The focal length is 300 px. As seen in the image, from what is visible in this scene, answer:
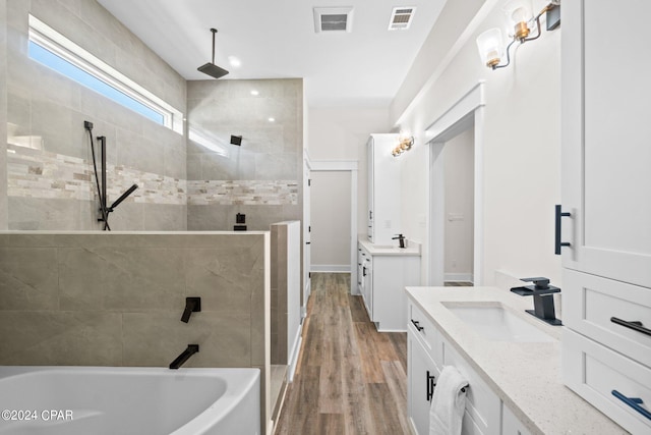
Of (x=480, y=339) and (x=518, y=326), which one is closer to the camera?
(x=480, y=339)

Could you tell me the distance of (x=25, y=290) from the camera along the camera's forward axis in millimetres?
1399

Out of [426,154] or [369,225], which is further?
[369,225]

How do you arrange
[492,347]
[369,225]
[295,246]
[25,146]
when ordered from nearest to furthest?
[492,347] < [25,146] < [295,246] < [369,225]

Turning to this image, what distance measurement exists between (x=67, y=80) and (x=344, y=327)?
3.30m

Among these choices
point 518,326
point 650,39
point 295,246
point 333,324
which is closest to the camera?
point 650,39

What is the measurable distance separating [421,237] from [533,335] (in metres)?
2.08

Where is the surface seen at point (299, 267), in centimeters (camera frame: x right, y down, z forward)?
(-28, 55, 326)

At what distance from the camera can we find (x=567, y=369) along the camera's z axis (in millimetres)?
780

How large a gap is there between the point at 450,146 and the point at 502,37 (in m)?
3.34

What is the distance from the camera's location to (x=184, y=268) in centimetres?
138

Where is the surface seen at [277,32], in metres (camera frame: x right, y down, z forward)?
(-0.45, -1.74, 2.80)

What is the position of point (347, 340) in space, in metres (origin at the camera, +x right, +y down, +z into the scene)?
(0.23, 1.27, 3.07)

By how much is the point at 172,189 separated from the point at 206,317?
260cm

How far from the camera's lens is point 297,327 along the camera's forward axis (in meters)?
3.00

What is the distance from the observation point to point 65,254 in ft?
4.56

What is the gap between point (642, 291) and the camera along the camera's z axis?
59 cm

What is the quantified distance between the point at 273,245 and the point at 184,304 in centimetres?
94

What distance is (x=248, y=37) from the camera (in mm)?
2893

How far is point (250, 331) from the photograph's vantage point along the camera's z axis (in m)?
1.39

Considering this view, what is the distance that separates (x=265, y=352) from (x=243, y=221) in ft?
8.38

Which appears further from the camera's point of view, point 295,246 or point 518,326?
point 295,246

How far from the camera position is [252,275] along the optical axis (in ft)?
4.51
